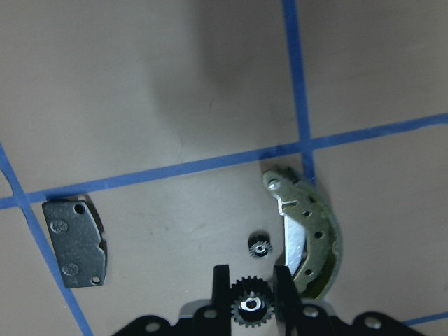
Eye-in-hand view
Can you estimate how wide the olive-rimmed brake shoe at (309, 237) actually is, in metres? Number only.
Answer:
0.05
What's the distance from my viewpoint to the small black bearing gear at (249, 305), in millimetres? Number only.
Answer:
156
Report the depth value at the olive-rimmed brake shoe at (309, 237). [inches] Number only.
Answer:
11
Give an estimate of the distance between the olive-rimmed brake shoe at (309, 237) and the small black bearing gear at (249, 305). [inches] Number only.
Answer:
6
